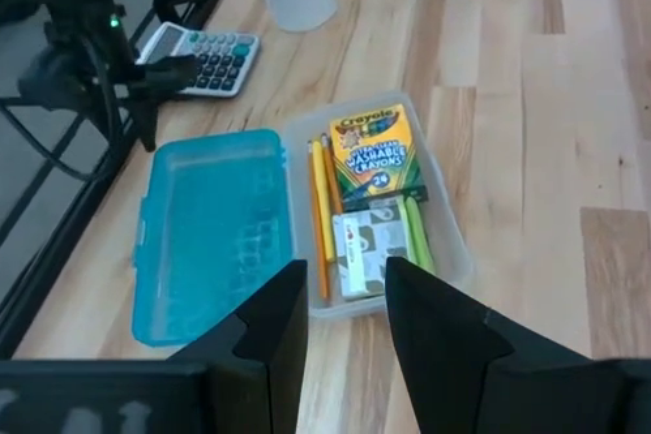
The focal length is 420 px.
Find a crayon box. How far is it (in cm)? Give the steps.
Position in the image: (375, 159)
Endpoints: (335, 170), (414, 151)
Size in pixels = sqrt((414 - 335)^2 + (170 - 151)^2) = 81 px
Physical size: about 7.2 cm
Distance from the camera = focal length * physical size / size in pixels = 420 * 7.2 / 81 = 37.3 cm
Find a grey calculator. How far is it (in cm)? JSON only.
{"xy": [225, 50], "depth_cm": 58.1}
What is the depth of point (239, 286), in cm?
38.8
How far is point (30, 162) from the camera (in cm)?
219.1
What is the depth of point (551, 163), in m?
0.38
